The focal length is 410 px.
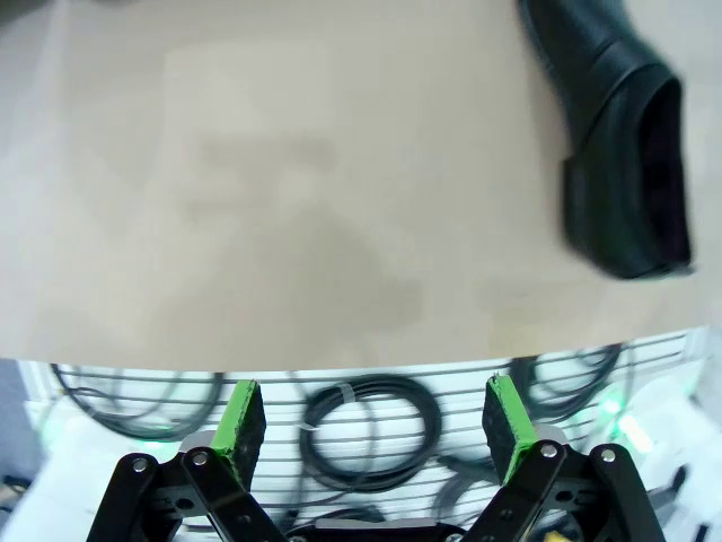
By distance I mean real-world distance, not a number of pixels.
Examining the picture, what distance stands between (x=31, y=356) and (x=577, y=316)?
46.3 cm

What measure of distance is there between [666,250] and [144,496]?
0.910 feet

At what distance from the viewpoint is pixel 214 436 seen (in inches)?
4.19

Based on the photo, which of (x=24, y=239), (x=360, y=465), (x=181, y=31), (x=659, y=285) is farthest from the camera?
(x=360, y=465)

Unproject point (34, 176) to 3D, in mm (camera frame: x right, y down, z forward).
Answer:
(-245, -82, 217)

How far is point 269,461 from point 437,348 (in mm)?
307

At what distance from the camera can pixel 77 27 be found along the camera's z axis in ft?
0.620

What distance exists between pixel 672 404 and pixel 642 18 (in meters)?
0.518

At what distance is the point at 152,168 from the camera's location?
0.232 m

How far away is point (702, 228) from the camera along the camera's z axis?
0.300 metres

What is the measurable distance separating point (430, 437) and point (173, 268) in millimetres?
374

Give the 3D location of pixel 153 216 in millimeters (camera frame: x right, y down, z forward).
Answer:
(-142, -48, 241)

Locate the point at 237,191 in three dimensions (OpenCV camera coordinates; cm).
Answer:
(-8.3, -6.2, 24.4)

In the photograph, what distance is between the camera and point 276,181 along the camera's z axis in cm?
24.6

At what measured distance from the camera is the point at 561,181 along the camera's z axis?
0.269 meters

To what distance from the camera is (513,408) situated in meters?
0.115

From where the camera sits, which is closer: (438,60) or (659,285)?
(438,60)

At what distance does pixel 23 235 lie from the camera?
228 millimetres

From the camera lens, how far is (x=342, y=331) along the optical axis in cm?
28.3

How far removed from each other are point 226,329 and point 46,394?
36.2 centimetres

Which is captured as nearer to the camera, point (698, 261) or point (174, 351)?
point (174, 351)

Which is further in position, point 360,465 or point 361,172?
point 360,465

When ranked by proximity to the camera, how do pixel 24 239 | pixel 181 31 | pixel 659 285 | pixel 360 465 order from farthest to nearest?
pixel 360 465
pixel 659 285
pixel 24 239
pixel 181 31
